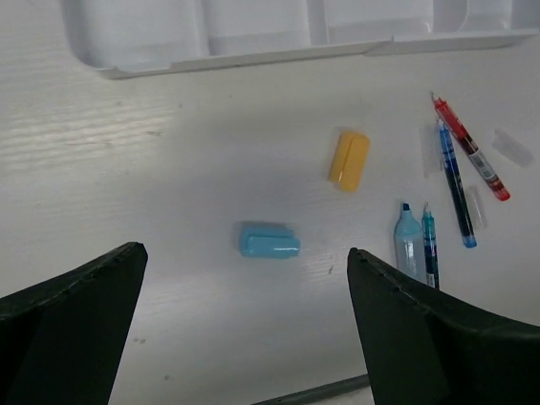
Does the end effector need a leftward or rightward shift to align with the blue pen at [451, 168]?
right
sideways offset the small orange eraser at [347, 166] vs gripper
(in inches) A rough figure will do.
right: 3 inches
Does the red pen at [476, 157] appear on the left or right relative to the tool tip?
right
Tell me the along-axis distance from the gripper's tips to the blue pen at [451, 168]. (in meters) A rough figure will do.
0.15 meters
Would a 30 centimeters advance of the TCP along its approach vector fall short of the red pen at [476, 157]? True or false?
false
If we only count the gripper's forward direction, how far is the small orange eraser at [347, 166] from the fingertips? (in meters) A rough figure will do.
0.13 meters
